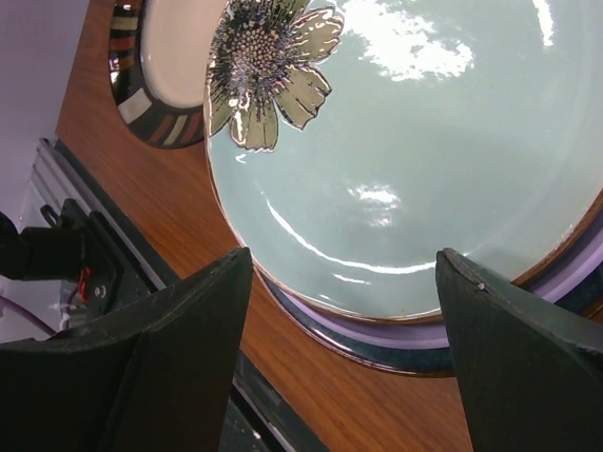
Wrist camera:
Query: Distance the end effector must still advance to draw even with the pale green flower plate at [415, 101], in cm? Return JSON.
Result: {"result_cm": 6.2}
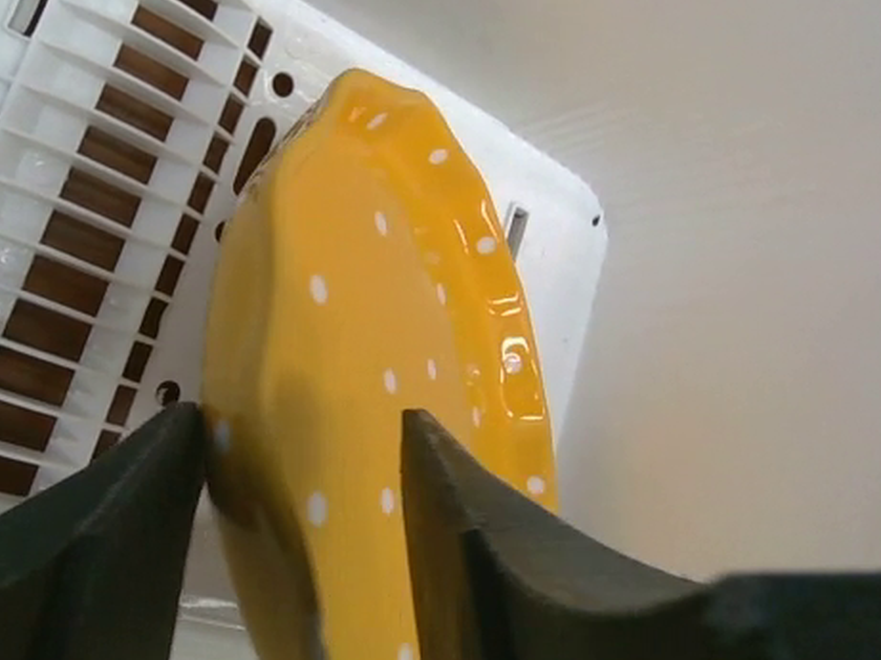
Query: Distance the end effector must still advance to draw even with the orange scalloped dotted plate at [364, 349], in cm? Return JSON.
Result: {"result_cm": 3.5}
